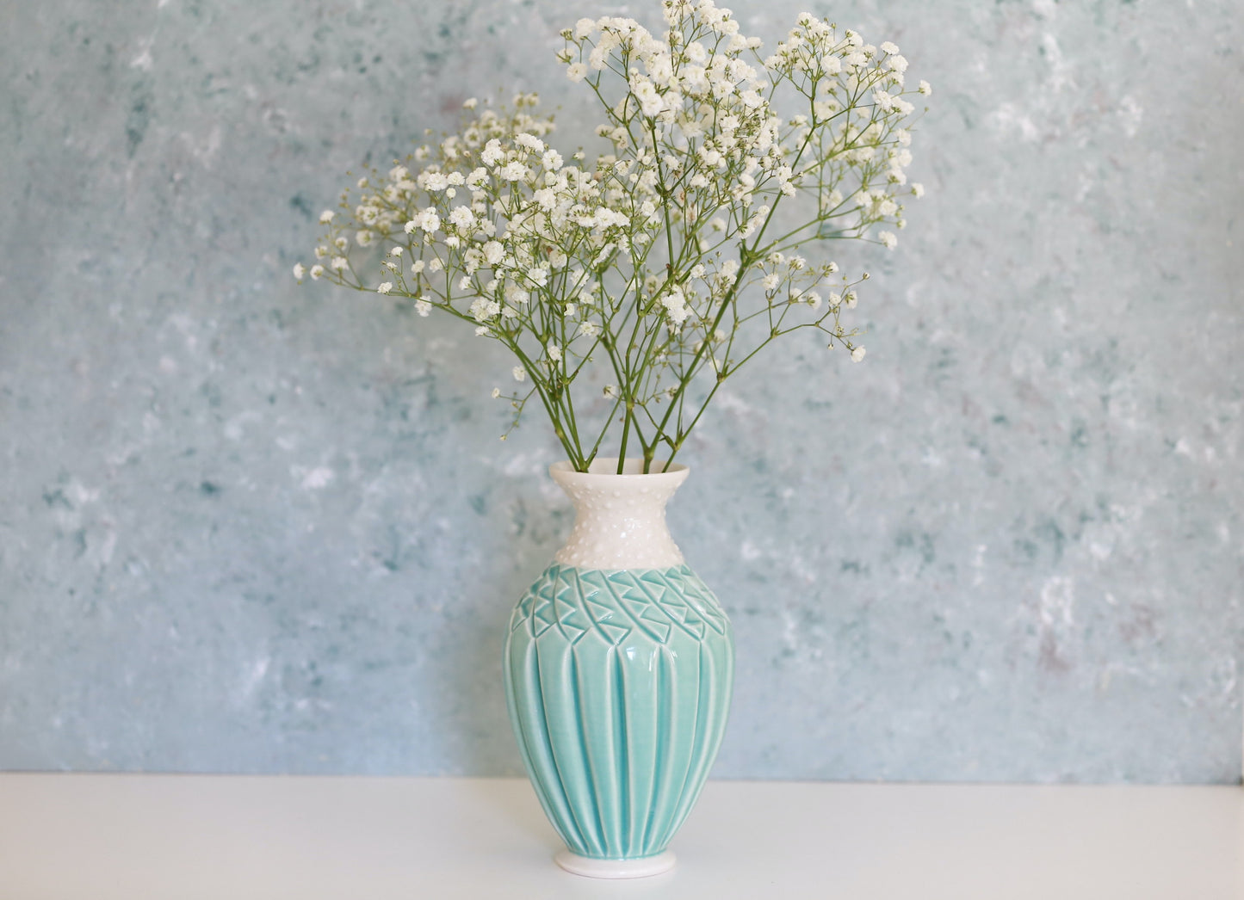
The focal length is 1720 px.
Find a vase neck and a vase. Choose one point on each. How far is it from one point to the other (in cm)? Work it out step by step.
Vase neck: pixel (618, 516), depth ≈ 85.9 cm
Vase: pixel (617, 675), depth ≈ 83.0 cm
Gap across the image ≈ 7.6 cm
Depth gap = 85.9 − 83.0 = 2.9 cm
Distance = √(gap across the image² + depth gap²) = √(7.6² + 2.9²) = 8.1 cm
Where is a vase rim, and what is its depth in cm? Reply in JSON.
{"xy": [612, 469], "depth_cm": 89.2}
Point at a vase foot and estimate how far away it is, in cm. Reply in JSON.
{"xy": [615, 866], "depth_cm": 86.1}
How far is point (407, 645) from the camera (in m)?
1.00
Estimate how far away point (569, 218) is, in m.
0.83
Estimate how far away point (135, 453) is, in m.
1.00
